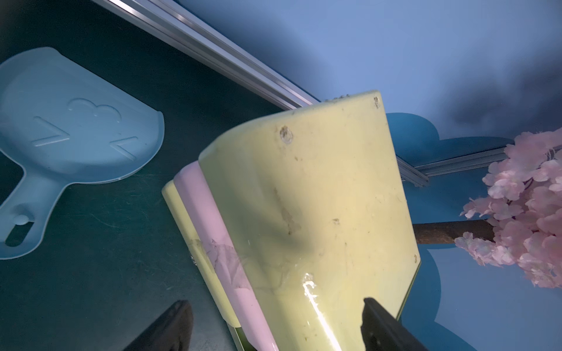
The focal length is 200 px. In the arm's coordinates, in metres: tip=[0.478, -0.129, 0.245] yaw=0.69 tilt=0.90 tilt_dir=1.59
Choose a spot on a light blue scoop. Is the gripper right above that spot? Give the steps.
Light blue scoop: at (80, 133)
Going straight down, the gripper lands at: (178, 247)
Gap right in the picture ≈ -0.112 m
Gap up in the picture ≈ 0.126 m
Picture right, in the arm's axes = (cos(yaw), sin(yaw)) = (cos(0.69), sin(0.69)) = (0.771, 0.637)
Picture up, in the arm's axes = (-sin(yaw), cos(yaw)) = (-0.637, 0.771)
Move = gap right * picture right + gap up * picture up = -0.112 * (0.771, 0.637) + 0.126 * (-0.637, 0.771) = (-0.167, 0.026) m
Goal = tip + move = (0.478, -0.129) + (-0.167, 0.026) = (0.311, -0.103) m
Distance to move = sqrt((-0.167)^2 + 0.026^2) = 0.169 m
Lined up (within 0.02 m)? 0.169 >= 0.02, so no
